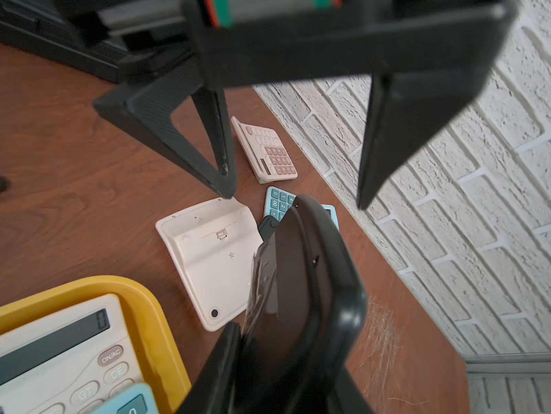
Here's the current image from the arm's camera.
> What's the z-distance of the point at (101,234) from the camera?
25.8cm
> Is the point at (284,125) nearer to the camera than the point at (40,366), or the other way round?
the point at (40,366)
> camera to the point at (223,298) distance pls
28.3cm
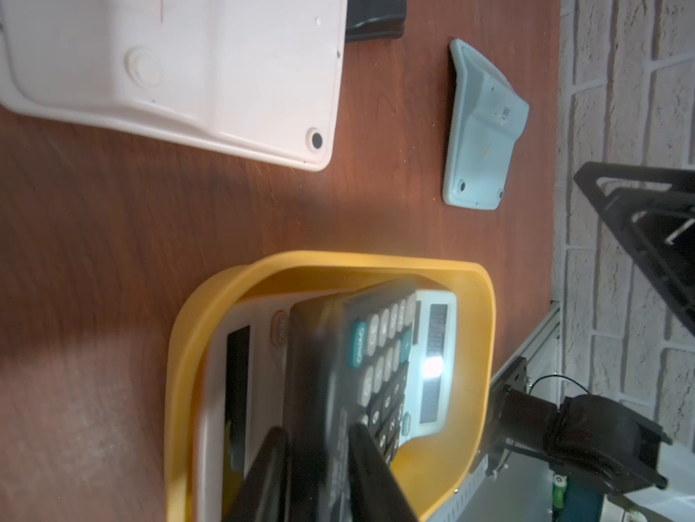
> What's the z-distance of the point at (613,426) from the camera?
34.3cm
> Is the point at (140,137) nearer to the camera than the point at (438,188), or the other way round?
the point at (140,137)
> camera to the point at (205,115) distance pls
11.4cm
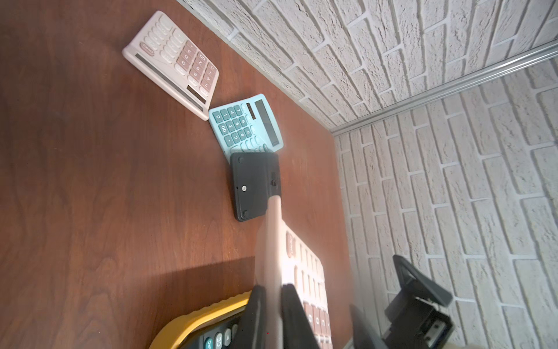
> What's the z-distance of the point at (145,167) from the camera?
25.6cm
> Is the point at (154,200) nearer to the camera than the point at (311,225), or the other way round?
the point at (154,200)
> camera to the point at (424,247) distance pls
63.6cm
